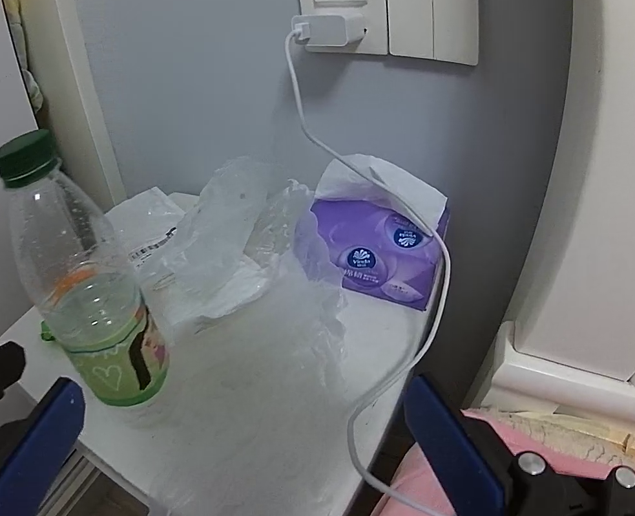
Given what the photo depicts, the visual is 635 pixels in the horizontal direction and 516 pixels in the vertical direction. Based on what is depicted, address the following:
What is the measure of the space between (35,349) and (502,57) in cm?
55.0

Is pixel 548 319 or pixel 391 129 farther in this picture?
pixel 391 129

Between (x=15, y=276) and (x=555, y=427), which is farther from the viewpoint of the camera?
(x=15, y=276)

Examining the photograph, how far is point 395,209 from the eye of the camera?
0.355 meters

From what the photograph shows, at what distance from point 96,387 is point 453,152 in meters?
0.376

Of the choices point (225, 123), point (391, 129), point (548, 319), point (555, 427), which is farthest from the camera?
point (225, 123)

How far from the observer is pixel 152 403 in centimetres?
29.1

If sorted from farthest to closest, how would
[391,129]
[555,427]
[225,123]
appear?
[225,123], [391,129], [555,427]

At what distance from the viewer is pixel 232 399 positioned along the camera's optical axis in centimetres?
29.6

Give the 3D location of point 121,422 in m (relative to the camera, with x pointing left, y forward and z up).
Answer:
(0.155, 0.274, -0.135)

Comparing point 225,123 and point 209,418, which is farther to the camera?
point 225,123

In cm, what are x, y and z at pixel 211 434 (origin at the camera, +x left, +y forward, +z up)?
(7.5, 26.8, -13.2)

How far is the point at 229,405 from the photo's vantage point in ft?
0.954

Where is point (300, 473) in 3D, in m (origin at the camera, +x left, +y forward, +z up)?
(0.006, 0.243, -0.146)

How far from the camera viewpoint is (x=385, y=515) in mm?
277

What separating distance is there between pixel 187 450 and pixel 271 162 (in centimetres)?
33.9

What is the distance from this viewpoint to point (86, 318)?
0.195 meters

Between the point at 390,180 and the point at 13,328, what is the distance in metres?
0.444

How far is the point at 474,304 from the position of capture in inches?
18.82

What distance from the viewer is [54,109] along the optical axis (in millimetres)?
487

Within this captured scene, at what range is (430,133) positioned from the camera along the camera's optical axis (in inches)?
14.67

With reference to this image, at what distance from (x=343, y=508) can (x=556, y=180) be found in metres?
0.289

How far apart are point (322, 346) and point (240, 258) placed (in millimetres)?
123
